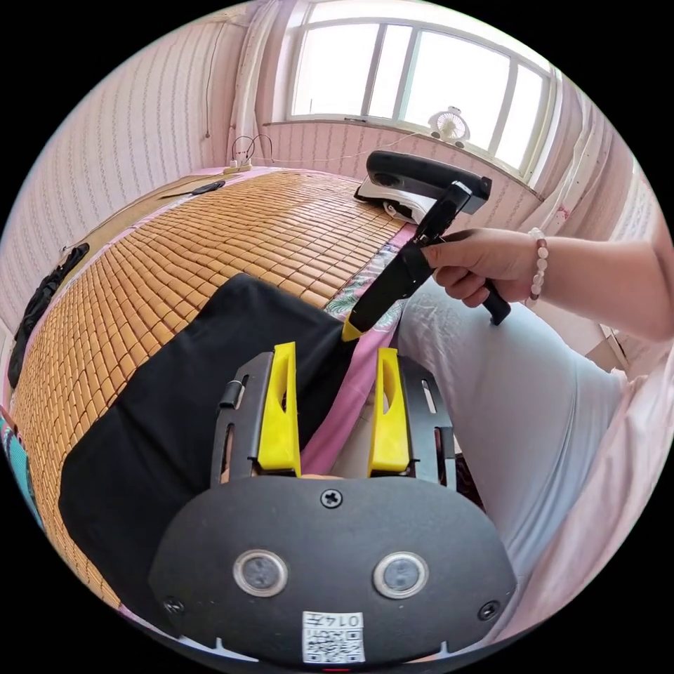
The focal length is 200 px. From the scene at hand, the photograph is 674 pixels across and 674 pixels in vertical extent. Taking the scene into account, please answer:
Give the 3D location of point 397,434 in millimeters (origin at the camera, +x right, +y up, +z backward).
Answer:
(22, -35, -70)

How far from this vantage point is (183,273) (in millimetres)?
273

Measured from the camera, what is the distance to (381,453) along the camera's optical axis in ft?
0.208

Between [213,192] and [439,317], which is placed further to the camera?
[213,192]

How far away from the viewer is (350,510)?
4.2cm

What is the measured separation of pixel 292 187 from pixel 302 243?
1.647 feet

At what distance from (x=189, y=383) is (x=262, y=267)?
21.1cm

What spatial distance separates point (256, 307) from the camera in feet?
0.741

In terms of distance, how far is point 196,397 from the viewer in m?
0.157

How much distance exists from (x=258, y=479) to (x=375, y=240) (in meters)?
0.453

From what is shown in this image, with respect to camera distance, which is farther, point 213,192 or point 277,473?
point 213,192

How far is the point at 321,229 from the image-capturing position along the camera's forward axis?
15.48 inches

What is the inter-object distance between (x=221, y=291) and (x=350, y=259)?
0.222 metres

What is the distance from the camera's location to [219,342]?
0.194 meters

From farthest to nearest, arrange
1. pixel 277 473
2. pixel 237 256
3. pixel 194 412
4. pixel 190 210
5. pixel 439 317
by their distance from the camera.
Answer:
pixel 190 210 > pixel 237 256 > pixel 439 317 > pixel 194 412 > pixel 277 473

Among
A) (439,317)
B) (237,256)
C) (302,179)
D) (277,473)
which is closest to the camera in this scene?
(277,473)

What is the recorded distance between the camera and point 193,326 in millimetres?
204

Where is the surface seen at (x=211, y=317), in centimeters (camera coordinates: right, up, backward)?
(-15.9, 3.3, -21.4)

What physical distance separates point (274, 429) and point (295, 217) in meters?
0.507

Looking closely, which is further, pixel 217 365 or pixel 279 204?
pixel 279 204

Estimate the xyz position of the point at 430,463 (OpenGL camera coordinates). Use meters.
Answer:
(0.032, -0.042, -0.059)

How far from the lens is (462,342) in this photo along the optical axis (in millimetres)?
188

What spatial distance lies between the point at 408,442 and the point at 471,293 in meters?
0.144
